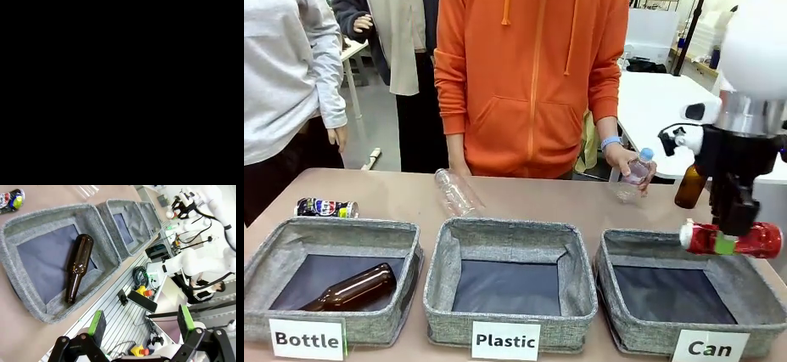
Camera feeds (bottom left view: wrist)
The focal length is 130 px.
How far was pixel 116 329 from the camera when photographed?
63.6 centimetres

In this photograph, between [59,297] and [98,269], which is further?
[98,269]

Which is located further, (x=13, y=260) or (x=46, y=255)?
(x=46, y=255)

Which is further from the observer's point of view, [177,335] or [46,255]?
[177,335]

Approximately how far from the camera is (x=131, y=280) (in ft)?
2.77

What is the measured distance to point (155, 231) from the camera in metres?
0.88

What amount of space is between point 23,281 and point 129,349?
2.102ft

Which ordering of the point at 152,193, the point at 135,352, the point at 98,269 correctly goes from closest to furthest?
the point at 98,269 < the point at 135,352 < the point at 152,193

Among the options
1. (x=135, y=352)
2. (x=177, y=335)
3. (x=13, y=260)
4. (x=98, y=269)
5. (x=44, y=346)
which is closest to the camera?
(x=13, y=260)

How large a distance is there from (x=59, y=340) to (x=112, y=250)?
0.34 m

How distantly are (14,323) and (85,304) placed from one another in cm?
20.8

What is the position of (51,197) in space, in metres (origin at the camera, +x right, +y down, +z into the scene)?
(-0.214, -0.252, 0.341)

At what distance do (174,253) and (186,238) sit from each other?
2.504ft

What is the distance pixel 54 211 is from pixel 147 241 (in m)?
0.44

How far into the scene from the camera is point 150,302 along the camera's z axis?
669 mm

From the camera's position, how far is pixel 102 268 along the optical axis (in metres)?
0.43

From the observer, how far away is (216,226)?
227.6 centimetres

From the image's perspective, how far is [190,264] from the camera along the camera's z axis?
0.78 m

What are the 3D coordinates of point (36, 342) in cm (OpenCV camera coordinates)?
(-18.5, 15.2, 23.4)

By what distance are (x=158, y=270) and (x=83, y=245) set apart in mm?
710

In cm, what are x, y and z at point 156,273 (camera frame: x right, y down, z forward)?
(27.9, -1.1, 95.5)

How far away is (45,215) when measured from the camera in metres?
0.26

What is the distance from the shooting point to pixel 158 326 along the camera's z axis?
80.4cm
